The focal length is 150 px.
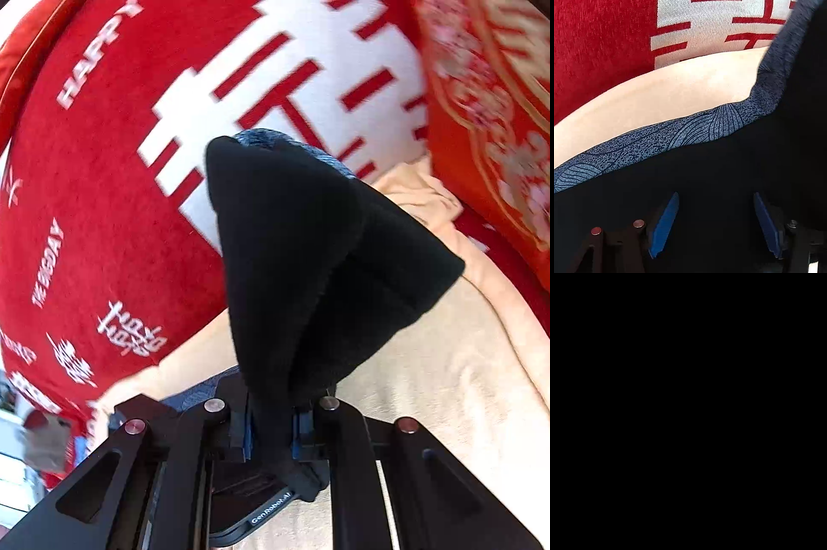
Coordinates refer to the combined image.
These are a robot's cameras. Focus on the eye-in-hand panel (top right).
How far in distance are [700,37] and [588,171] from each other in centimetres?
23.2

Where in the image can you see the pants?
[803, 145]

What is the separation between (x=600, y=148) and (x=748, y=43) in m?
0.281

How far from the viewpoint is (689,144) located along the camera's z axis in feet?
0.465

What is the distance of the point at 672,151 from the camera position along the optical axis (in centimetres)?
13.8

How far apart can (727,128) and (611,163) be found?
0.389ft

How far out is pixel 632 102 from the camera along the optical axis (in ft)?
0.619

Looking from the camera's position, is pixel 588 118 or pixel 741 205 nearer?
pixel 741 205

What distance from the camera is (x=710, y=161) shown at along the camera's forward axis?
0.133 meters

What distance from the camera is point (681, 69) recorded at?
20.9cm

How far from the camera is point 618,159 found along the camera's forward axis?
133 millimetres

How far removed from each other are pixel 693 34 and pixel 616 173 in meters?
0.211

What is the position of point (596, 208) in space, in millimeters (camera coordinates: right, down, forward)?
(-89, 60, 111)

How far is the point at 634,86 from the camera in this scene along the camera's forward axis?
20.3cm

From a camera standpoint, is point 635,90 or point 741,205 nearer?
point 741,205

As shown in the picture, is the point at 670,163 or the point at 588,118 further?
the point at 588,118

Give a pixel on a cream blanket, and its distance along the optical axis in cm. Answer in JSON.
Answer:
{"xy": [665, 93], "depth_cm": 18.9}

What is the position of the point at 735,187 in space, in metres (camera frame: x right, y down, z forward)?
(0.037, 0.042, 0.118)

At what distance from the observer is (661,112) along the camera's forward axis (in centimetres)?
17.4
